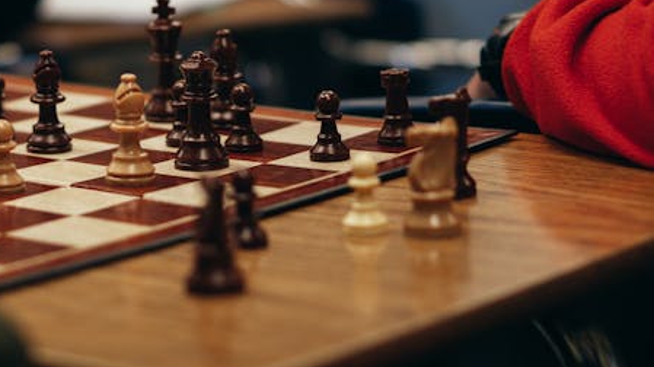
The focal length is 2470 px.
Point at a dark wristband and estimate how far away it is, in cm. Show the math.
Pixel: (497, 53)
Endpoints: (491, 86), (507, 15)
Size in the image = √((507 − 491)² + (86 − 15)²) = 73 px
Actual size ≈ 4.9 cm
Distance = focal length × actual size ÷ size in the image = 2470 × 4.9 ÷ 73 = 165.8 cm
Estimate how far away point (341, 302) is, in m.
1.271
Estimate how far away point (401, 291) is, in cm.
128.6
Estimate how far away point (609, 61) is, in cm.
154.9
